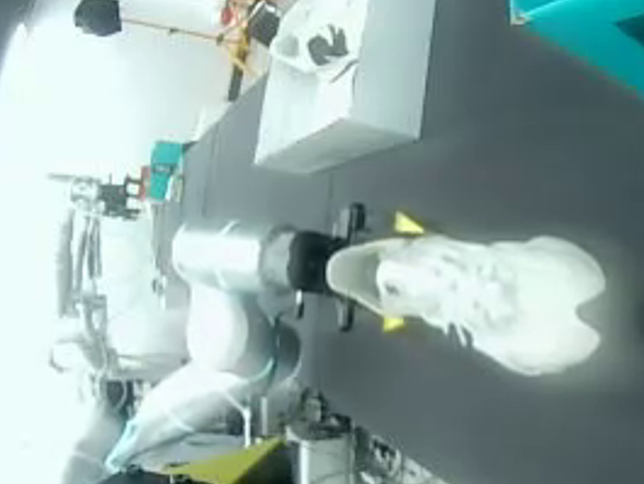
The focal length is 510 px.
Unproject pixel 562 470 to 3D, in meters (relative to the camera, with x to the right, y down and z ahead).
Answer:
(0.190, 0.193, 0.362)

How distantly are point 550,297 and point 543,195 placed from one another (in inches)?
5.16

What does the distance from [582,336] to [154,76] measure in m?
5.05

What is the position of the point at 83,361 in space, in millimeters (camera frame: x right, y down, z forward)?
(-895, 399, 1698)

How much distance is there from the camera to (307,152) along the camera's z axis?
75.9 cm

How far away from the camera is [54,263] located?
1.62 metres

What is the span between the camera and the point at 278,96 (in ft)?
3.00

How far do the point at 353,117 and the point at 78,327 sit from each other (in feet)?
4.44

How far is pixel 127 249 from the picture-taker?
452.2 centimetres

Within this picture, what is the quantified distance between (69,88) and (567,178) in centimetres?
495.0

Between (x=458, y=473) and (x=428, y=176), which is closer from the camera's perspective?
(x=458, y=473)

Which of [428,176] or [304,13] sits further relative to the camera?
[304,13]

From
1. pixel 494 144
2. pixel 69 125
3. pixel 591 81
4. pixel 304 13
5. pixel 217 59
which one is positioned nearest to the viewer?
pixel 591 81

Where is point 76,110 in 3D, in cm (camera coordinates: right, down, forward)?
(-239.7, -119.9, 436.0)

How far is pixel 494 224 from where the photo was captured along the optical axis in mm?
469

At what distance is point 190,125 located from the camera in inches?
193.02

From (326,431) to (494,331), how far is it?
6.506ft

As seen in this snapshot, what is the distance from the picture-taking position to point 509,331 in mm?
336

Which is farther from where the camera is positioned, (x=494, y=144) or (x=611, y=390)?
(x=494, y=144)

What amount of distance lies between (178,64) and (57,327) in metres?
3.87

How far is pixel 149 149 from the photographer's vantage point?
4703 millimetres

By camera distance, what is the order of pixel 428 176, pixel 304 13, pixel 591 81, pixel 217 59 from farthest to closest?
pixel 217 59, pixel 304 13, pixel 428 176, pixel 591 81

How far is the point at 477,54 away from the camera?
519 mm
